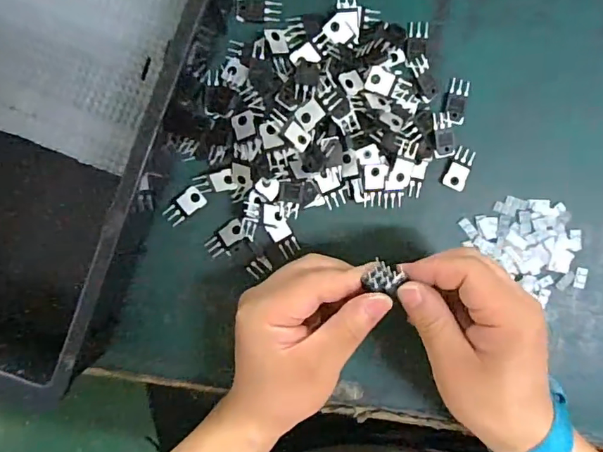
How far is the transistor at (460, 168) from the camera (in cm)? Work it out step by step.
Endpoints: (467, 148), (451, 189)
Real size ~ 3.2 cm
Apparent size = sqrt((467 - 451)**2 + (189 - 148)**2) = 44 px
Focal length ~ 480 px
Distance from the camera = focal length * real size / apparent size = 480 * 3.2 / 44 = 34.9 cm
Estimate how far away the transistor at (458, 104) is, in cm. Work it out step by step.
Endpoints: (461, 78), (452, 124)
Real size ~ 3.3 cm
Apparent size = sqrt((461 - 452)**2 + (124 - 78)**2) = 47 px
Distance from the camera = focal length * real size / apparent size = 480 * 3.3 / 47 = 33.7 cm
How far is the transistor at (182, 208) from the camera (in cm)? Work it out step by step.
Endpoints: (167, 220), (202, 192)
Real size ~ 3.2 cm
Apparent size = sqrt((202 - 167)**2 + (220 - 192)**2) = 45 px
Distance from the camera = focal length * real size / apparent size = 480 * 3.2 / 45 = 34.1 cm
